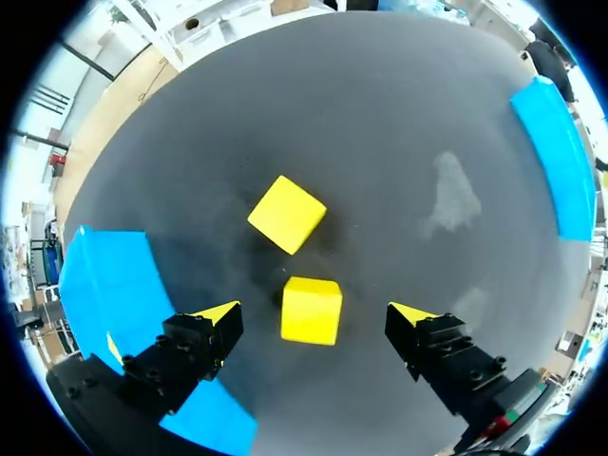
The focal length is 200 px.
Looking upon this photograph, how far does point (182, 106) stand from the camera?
0.131 metres

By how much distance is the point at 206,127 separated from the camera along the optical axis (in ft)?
0.427

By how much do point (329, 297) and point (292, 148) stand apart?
0.323ft

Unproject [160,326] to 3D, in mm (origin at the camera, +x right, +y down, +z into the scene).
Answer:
(-114, 70, 104)

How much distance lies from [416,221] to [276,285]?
0.105m

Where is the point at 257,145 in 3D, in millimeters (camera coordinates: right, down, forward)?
(-39, -61, 129)

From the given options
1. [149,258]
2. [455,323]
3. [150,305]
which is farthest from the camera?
[149,258]

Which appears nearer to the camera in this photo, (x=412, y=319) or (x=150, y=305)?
(x=412, y=319)

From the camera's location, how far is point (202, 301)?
13.0 cm

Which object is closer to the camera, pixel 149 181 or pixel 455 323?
pixel 455 323

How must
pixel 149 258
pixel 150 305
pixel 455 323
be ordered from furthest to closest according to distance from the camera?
pixel 149 258, pixel 150 305, pixel 455 323

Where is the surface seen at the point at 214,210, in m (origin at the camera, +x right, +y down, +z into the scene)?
(-0.070, -0.016, 0.130)

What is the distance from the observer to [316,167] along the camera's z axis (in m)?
0.128

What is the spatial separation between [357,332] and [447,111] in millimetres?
202

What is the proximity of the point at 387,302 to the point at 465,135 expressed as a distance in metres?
0.161

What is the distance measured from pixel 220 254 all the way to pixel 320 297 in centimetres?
7.7

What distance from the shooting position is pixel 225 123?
0.130 metres

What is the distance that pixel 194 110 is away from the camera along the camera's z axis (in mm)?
131

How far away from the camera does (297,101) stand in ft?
0.422

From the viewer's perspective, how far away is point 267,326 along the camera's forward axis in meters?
0.128

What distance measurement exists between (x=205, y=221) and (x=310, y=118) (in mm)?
106

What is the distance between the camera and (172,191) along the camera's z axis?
131 mm

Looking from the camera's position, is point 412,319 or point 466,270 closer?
point 412,319
